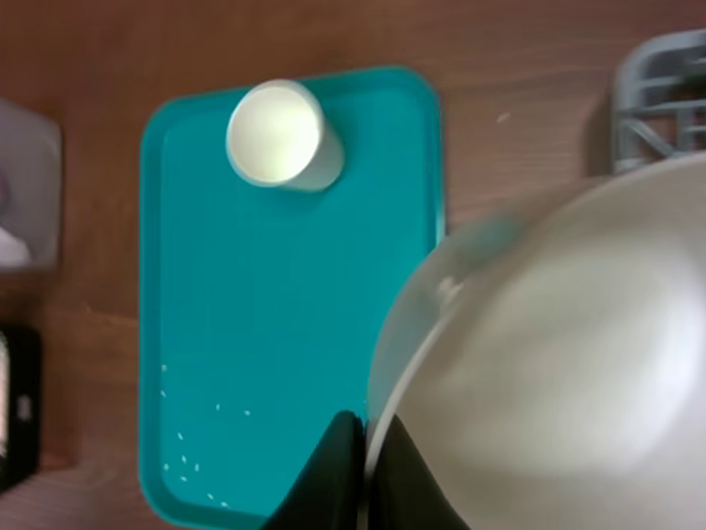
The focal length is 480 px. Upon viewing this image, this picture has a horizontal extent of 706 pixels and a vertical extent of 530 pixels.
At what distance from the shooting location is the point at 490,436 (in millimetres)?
127

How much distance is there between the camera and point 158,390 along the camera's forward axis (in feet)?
1.58

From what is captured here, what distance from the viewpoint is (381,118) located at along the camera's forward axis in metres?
0.41

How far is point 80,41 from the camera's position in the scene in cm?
53.6

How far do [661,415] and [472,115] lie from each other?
31.5 centimetres

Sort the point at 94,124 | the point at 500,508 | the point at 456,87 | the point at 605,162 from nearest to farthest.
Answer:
the point at 500,508 → the point at 605,162 → the point at 456,87 → the point at 94,124

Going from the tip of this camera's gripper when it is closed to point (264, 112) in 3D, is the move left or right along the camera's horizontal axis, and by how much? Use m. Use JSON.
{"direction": "left", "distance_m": 0.069}

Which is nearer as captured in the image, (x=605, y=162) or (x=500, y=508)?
(x=500, y=508)

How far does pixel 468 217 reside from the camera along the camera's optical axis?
0.39 m

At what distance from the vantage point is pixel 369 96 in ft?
1.38

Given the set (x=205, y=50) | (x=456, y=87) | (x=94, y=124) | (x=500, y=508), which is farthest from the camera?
(x=94, y=124)

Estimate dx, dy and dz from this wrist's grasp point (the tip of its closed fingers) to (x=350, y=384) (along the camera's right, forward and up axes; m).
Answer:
(-0.004, 0.322, -0.070)

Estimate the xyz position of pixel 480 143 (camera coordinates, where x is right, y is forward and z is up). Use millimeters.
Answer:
(105, 390, 100)

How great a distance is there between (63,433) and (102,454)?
0.185 ft

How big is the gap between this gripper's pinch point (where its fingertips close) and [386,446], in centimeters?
2.0

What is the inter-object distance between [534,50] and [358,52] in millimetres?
151

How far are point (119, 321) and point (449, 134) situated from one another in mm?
382

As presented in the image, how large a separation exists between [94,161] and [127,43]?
0.429 feet

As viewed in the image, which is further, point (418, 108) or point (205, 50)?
point (205, 50)

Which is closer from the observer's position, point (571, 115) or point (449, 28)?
point (571, 115)

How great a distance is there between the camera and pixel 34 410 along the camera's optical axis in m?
0.53

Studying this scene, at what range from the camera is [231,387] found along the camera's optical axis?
17.97 inches

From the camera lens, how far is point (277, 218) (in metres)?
0.45

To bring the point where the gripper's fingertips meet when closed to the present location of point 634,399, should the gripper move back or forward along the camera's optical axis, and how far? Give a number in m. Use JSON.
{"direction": "forward", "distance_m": 0.030}

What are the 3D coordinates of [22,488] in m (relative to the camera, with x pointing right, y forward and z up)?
(-0.373, 0.546, -0.252)

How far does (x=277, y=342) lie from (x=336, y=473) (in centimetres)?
38.3

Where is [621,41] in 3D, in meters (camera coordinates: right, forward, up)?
(0.206, 0.357, 0.171)
